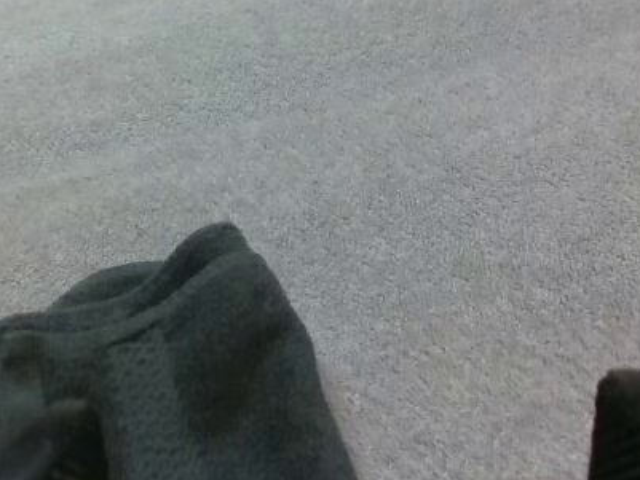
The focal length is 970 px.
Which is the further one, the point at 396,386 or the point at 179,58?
the point at 179,58

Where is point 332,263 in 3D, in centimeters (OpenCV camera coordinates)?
(0.5, 0.9, 34.6)

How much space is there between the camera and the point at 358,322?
32.9 cm

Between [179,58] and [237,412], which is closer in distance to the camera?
[237,412]

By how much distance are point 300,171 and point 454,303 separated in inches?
3.41

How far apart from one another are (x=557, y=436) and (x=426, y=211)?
100 mm

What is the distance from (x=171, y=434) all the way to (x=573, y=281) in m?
0.145

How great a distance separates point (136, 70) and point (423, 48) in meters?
0.127

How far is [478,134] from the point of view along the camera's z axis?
1.265 ft

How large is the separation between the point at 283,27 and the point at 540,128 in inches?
5.10

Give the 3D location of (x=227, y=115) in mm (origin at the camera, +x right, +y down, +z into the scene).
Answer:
(-39, -52, 405)

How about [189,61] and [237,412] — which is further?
[189,61]

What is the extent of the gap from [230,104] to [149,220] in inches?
2.80

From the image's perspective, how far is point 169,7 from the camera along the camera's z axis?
0.461 metres

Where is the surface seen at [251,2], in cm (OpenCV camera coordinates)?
(-3.2, -11.3, 45.9)

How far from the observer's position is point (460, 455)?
29.4cm

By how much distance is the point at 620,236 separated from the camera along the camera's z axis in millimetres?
345

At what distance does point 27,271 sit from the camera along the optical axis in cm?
35.4

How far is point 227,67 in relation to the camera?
42.7 centimetres

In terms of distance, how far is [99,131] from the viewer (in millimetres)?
404

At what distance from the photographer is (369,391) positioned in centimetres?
31.0
